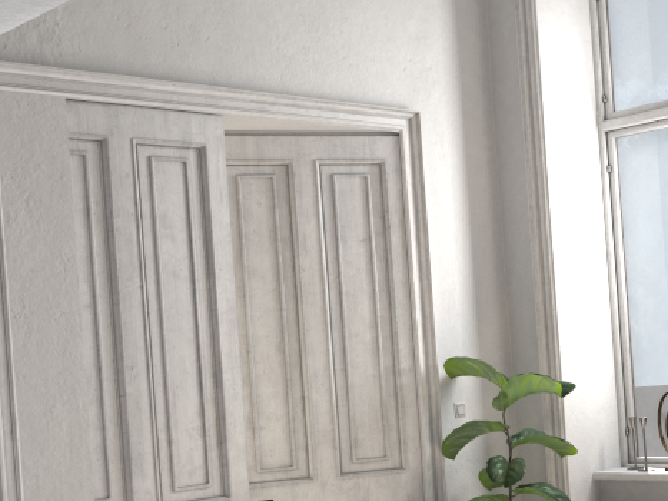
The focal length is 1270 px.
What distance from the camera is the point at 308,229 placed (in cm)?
651

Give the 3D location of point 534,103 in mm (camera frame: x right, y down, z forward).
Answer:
(1088, -797, 6905)

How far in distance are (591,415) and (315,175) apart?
200 cm

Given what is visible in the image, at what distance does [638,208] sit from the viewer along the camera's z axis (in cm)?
697

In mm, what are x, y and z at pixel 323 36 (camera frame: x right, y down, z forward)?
(-40, -1049, 6431)

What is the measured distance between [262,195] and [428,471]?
165 centimetres

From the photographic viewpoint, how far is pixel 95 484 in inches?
213

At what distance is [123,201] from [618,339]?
2931 mm

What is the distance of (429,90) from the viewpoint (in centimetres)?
685

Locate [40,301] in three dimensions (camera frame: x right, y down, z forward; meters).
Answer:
(-1.18, 0.21, 5.33)

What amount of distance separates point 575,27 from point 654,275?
1.45 meters

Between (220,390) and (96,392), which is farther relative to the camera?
(220,390)

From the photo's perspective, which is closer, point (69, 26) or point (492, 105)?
point (69, 26)

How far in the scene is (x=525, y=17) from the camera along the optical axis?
6955mm

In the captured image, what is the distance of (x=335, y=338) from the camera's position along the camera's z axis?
21.3 feet

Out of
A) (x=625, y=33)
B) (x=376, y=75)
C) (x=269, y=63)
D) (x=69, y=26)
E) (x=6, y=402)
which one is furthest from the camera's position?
(x=625, y=33)

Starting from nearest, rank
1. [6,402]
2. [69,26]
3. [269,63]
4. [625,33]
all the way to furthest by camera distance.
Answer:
[6,402] → [69,26] → [269,63] → [625,33]

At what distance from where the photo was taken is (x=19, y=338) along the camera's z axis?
5.25m

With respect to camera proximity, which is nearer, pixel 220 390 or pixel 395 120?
pixel 220 390

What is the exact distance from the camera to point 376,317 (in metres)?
6.57

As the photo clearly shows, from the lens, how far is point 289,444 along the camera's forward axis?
20.9ft

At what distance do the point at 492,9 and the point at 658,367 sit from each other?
220 centimetres

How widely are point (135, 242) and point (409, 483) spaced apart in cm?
194
